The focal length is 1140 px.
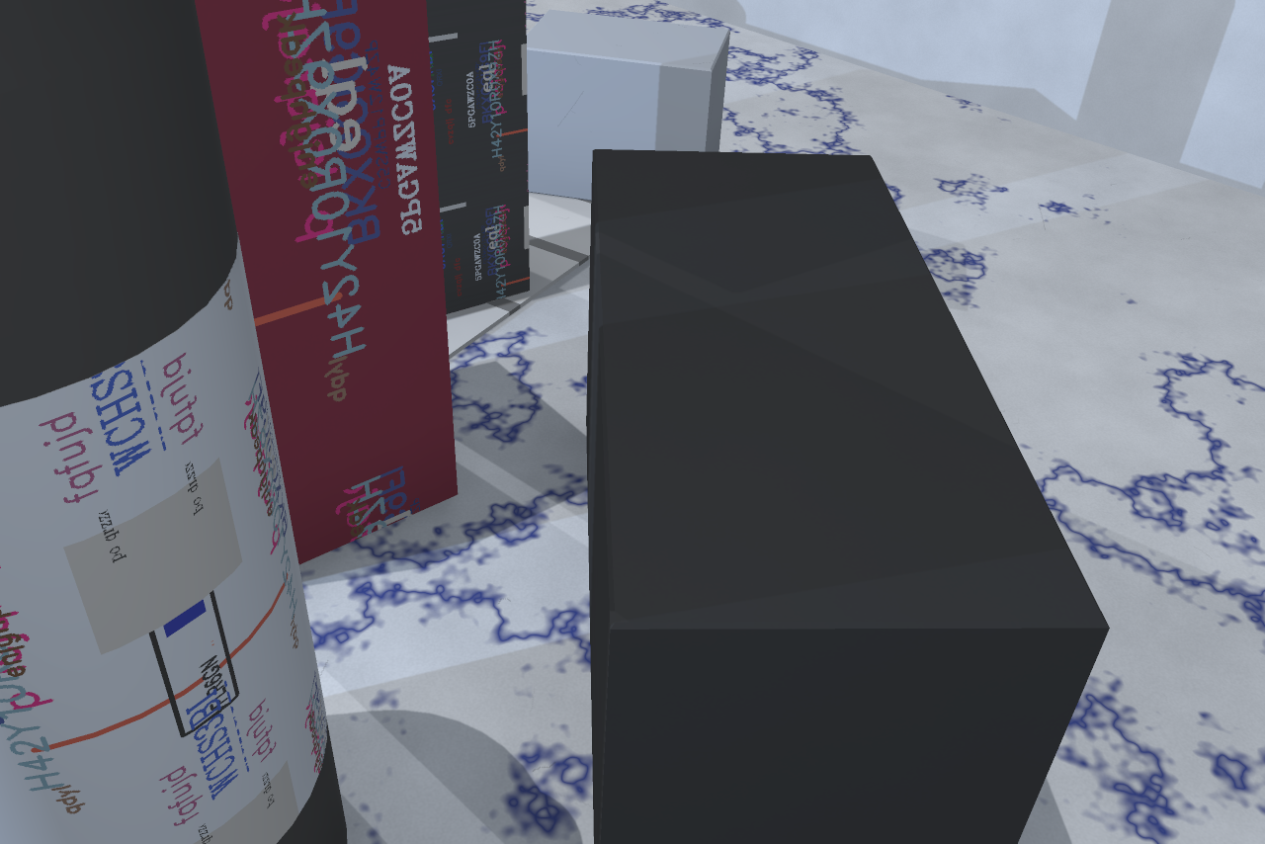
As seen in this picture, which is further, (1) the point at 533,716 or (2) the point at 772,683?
(1) the point at 533,716

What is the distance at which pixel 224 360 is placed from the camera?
0.529 feet

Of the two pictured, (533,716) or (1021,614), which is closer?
(1021,614)

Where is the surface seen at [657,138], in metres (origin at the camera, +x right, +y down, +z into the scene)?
(0.011, -0.122, 0.490)

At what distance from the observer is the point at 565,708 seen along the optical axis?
0.289 meters

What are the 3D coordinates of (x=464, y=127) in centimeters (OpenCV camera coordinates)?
(-5.8, -10.1, 39.4)

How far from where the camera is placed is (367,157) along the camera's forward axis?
0.887 feet

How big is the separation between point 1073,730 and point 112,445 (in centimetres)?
24.2

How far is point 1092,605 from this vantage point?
7.41 inches

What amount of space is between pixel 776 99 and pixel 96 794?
53.6cm

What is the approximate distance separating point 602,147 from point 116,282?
14.88 inches

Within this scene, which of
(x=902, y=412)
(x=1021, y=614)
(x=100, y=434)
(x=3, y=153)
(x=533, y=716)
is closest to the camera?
(x=3, y=153)

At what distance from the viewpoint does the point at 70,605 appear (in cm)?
15.4

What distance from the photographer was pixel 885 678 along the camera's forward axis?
0.625ft

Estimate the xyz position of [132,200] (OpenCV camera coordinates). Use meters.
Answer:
(-0.059, -0.026, 0.136)

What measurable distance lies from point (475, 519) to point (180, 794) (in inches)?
6.48

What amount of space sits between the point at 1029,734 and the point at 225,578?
0.138m

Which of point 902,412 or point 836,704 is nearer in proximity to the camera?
point 836,704

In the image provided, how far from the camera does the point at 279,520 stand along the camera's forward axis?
0.190 m

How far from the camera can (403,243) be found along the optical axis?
28.9cm

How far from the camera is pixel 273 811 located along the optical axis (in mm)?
207

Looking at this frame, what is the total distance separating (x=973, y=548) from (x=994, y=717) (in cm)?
3.0

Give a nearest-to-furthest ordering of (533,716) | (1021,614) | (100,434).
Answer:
(100,434) < (1021,614) < (533,716)
